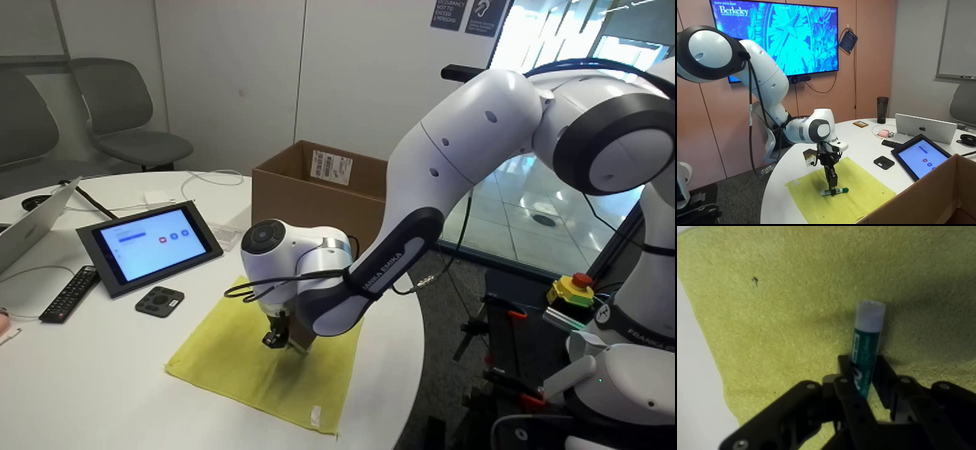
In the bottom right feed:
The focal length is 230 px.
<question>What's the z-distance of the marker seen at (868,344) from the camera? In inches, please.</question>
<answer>roughly 6.1 in</answer>
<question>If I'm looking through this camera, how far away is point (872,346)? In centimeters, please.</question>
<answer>roughly 15.5 cm</answer>
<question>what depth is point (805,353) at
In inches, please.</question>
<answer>roughly 7.6 in</answer>
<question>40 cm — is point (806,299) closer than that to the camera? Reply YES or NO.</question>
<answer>YES</answer>
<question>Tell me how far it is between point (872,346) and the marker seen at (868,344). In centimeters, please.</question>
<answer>roughly 0.3 cm</answer>
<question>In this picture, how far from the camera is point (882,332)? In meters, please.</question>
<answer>roughly 0.168 m</answer>
